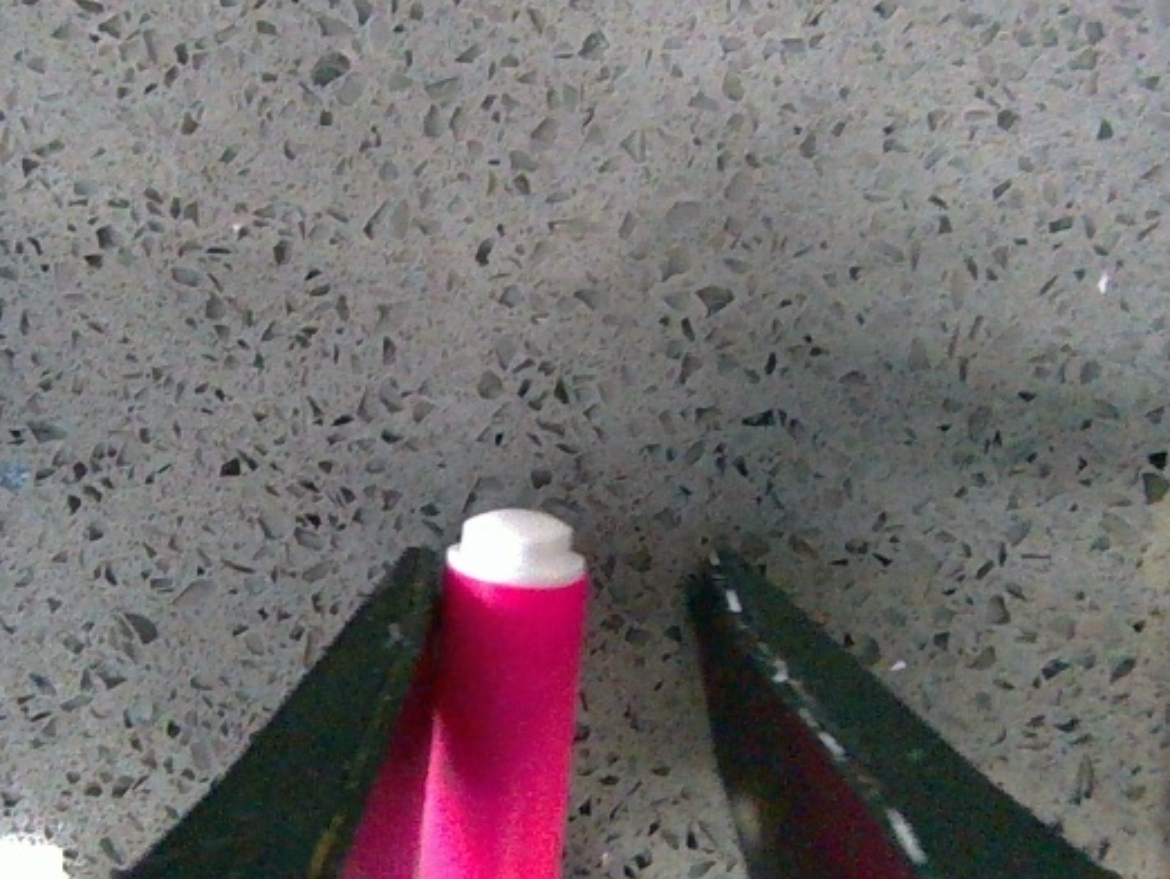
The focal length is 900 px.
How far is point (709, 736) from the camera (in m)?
0.104
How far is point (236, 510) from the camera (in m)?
0.105
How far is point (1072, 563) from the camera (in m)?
0.099
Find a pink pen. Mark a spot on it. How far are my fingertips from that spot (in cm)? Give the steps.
Where the fingertips would meet: pixel (546, 583), depth ≈ 10.0 cm
Pink pen: pixel (516, 586), depth ≈ 8.6 cm
Forward = object depth - fingertip depth = 8.6 - 10.0 = -1.4 cm
Right of the fingertips ≈ -0.4 cm
Down from the fingertips ≈ -0.3 cm
Total distance = sqrt(forward^2 + right^2 + down^2) = sqrt((-1.4)^2 + (-0.4)^2 + (-0.3)^2) = 1.5 cm
